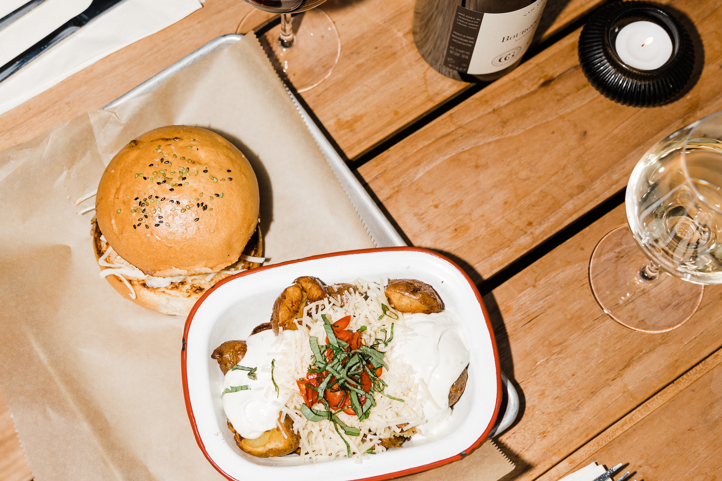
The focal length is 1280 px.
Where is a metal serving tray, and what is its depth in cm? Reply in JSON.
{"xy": [343, 176], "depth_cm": 81.3}
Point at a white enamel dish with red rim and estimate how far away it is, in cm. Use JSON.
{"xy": [256, 307], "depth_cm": 74.2}
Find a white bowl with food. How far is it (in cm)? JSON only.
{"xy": [341, 371], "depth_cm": 71.2}
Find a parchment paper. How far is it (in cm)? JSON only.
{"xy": [132, 378], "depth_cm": 77.0}
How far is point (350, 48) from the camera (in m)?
0.857
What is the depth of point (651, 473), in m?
0.761
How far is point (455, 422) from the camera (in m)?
0.708
